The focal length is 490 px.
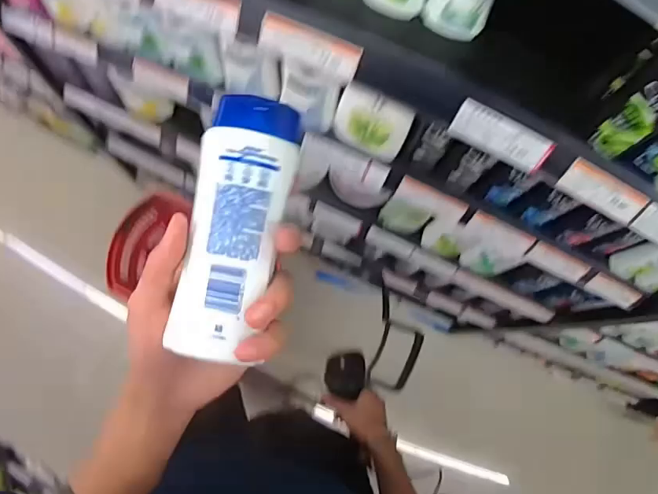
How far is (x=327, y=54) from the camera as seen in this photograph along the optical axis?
0.412m

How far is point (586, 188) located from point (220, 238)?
1.159ft

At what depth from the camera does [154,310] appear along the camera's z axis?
0.882ft

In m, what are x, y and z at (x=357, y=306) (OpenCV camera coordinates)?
(0.090, 0.186, 1.507)

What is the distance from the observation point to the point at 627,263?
601 mm

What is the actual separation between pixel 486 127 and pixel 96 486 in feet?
1.508

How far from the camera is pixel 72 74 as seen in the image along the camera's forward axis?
84.1 centimetres

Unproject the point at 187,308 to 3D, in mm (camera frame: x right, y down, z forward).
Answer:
(-78, 35, 260)

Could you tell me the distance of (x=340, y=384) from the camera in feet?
2.354

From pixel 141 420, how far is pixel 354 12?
1.357 ft

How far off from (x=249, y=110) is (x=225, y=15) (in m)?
0.203

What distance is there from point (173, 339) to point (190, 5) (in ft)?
1.083

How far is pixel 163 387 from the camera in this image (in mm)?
293

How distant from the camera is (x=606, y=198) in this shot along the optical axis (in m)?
0.418

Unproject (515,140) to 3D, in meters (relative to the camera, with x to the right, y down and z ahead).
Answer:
(0.173, -0.093, 0.414)

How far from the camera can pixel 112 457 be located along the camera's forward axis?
0.325 m

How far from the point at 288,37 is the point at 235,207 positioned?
0.225 m

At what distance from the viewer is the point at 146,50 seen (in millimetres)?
586
